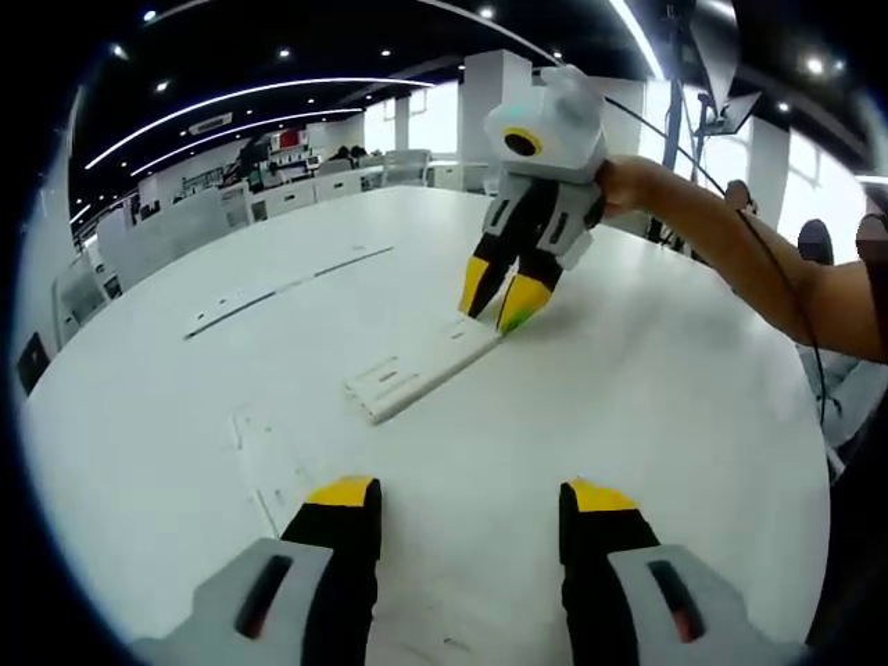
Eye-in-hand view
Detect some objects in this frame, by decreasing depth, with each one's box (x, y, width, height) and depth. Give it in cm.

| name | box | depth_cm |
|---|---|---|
| white office chair | [315, 160, 36, 16] | 310.3 |
| white cabinet | [432, 164, 33, 27] | 257.4 |
| white office chair | [382, 150, 50, 37] | 213.7 |
| white cabinet | [314, 172, 48, 29] | 194.4 |
| white cabinet | [261, 180, 55, 38] | 167.8 |
| white plastic strip | [345, 315, 156, 110] | 18.2 |
| white plastic strip | [232, 405, 82, 133] | 11.9 |

